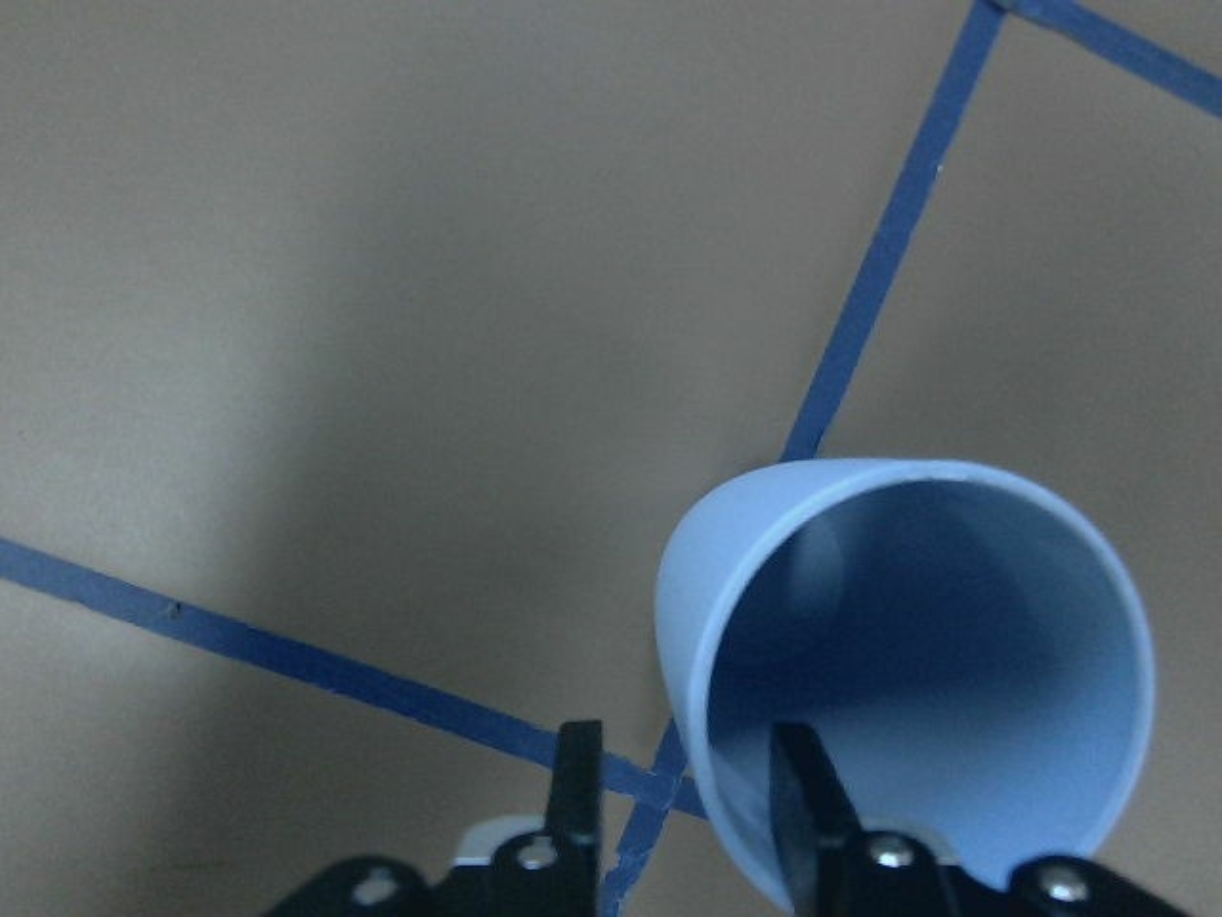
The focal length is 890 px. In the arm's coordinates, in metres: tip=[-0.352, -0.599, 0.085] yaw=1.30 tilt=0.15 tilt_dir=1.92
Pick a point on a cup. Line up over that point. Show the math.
Cup: at (930, 612)
Going straight down, the gripper lands at: (684, 779)
Offset right in the image ~ 0.068 m
Offset up in the image ~ 0.019 m
Image right, in the arm's axes = (cos(yaw), sin(yaw)) = (cos(1.30), sin(1.30)) = (0.267, 0.964)
Image up, in the arm's axes = (-sin(yaw), cos(yaw)) = (-0.964, 0.267)
Move = offset right * image right + offset up * image up = 0.068 * (0.267, 0.964) + 0.019 * (-0.964, 0.267) = (0.000, 0.071) m
Target = tip + move = (-0.352, -0.599) + (0.000, 0.071) = (-0.352, -0.528) m
Length of the move = sqrt(0.000**2 + 0.071**2) = 0.071 m
Lined up before the move (within 0.02 m)? 0.071 >= 0.02, so no
